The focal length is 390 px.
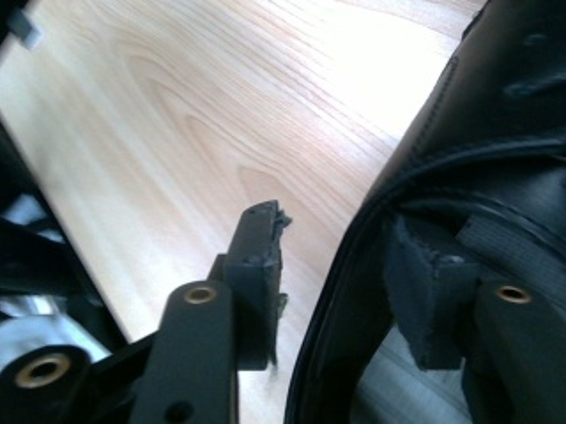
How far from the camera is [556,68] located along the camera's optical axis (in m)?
0.07

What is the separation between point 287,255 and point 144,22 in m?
0.22

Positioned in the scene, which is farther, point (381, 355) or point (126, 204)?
point (126, 204)

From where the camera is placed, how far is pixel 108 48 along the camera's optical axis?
1.014ft

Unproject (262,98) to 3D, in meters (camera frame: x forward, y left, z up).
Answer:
(0.226, 0.012, 0.067)

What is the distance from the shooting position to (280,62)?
0.737 feet

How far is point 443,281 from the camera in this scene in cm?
7.1

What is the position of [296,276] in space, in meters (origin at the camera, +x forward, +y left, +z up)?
(0.195, -0.007, -0.033)

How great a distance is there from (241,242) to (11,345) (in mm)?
295

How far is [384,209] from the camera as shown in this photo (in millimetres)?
83

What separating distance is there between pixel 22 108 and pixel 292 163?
11.50 inches

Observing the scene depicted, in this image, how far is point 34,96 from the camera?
35.0 centimetres

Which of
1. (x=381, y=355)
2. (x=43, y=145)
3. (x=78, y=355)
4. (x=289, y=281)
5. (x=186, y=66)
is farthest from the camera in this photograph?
(x=43, y=145)

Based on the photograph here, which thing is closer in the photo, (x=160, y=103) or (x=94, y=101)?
(x=160, y=103)

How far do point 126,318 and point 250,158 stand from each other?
130 mm

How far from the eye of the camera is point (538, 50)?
0.07m

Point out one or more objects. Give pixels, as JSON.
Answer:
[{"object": "collar", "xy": [352, 265]}]

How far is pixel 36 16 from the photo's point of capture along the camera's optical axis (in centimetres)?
37.5
